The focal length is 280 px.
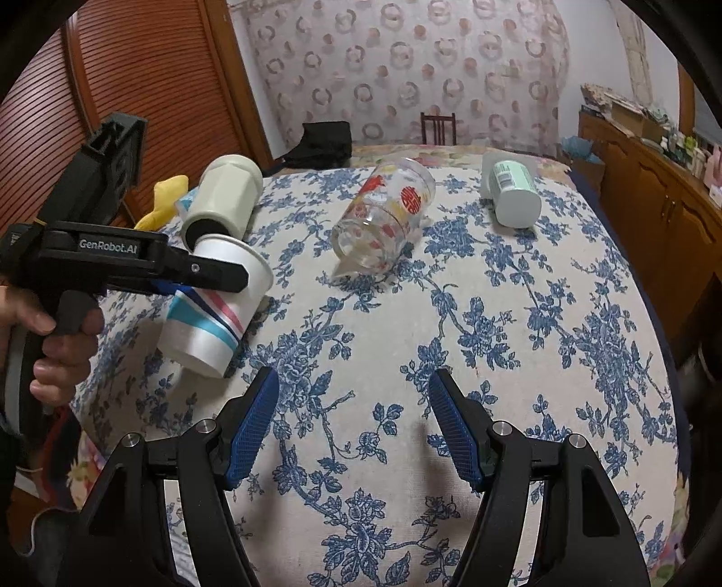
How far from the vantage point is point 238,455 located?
6.8 cm

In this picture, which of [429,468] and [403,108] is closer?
[429,468]

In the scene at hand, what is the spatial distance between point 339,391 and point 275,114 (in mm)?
2413

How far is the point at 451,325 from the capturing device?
0.575ft

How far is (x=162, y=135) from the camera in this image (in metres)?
0.720

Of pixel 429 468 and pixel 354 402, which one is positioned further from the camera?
pixel 354 402

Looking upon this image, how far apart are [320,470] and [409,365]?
0.081 meters

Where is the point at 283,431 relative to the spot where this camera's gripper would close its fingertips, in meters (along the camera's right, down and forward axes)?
(-0.042, 0.041, 0.016)

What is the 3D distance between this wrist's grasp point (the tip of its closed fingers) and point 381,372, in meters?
0.037

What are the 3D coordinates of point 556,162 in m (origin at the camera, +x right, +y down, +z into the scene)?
(0.962, -0.650, 0.937)

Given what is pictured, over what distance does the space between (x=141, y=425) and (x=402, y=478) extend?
19.7 centimetres

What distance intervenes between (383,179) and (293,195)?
19.8 centimetres

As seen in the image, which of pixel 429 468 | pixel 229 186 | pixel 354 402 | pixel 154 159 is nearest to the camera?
pixel 429 468

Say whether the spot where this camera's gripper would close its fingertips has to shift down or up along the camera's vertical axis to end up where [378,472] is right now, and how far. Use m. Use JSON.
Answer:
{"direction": "down", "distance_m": 0.051}

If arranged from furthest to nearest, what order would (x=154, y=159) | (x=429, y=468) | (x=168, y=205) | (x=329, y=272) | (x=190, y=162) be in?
(x=190, y=162) → (x=154, y=159) → (x=168, y=205) → (x=329, y=272) → (x=429, y=468)

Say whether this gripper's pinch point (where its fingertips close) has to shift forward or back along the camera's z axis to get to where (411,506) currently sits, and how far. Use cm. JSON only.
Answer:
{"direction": "back", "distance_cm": 2.4}

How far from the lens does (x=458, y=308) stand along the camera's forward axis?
0.605 feet

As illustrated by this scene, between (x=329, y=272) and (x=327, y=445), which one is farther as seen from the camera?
(x=329, y=272)

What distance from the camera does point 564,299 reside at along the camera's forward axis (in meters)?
0.167

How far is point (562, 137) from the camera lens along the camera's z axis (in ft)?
4.272

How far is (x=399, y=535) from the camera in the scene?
0.313ft

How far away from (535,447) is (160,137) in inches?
47.48

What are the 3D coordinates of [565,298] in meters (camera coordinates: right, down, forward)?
(0.163, -0.001, 0.168)

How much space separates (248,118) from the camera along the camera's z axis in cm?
124.6

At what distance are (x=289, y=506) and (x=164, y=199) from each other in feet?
2.599

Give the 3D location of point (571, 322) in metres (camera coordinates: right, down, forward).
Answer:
(0.155, 0.016, 0.153)

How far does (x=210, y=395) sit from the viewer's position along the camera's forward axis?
169 mm
